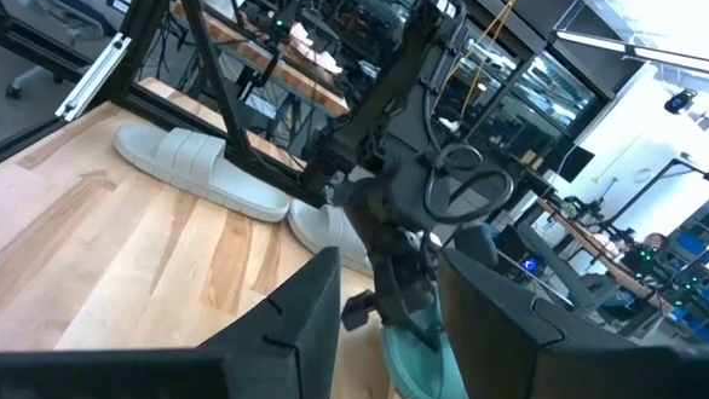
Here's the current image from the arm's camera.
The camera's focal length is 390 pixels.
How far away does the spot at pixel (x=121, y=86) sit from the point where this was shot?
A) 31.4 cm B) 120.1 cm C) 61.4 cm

C

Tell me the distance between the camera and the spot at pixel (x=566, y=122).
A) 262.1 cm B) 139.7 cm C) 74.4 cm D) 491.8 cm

D

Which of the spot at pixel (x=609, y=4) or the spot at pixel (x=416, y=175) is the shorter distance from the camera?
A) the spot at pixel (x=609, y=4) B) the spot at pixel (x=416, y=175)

B

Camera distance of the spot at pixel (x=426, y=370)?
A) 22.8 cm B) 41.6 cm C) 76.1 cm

B

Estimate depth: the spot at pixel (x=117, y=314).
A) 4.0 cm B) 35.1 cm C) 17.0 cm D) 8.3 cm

B

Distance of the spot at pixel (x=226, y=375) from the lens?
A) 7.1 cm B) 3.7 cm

B

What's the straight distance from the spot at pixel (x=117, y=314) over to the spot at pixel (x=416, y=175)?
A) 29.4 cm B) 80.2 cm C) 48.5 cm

A

